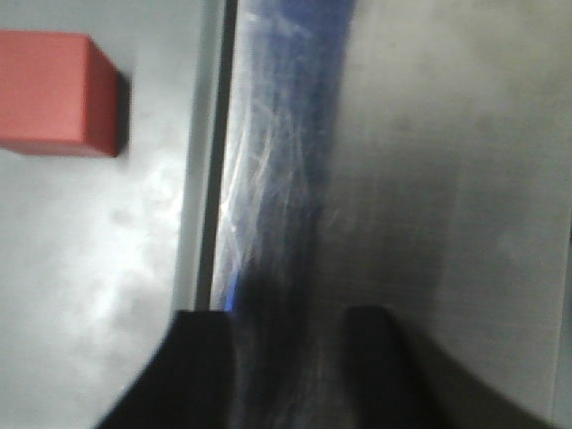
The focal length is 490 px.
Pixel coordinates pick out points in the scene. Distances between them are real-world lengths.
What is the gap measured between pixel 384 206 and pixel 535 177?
0.056 m

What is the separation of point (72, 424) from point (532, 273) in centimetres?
18.3

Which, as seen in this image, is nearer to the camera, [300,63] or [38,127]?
[38,127]

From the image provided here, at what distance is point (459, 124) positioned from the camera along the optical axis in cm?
18.6

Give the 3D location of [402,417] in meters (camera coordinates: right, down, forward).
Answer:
(0.023, 0.040, 0.100)

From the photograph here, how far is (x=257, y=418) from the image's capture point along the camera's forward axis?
0.177 meters

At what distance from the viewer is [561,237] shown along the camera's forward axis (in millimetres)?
183

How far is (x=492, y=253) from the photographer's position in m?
0.181

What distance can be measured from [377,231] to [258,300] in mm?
50

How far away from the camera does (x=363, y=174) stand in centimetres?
18.3

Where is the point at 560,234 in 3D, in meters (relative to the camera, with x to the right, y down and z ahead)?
(0.099, 0.007, 0.182)

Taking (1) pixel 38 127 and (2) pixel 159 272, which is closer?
(1) pixel 38 127

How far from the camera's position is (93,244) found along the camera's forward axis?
0.587ft

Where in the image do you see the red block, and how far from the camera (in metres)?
[42,94], 0.143 metres

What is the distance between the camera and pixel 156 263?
17.8 centimetres

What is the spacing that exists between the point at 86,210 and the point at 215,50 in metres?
0.075

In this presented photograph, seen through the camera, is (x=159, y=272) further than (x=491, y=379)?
No

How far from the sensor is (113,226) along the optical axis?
179 millimetres
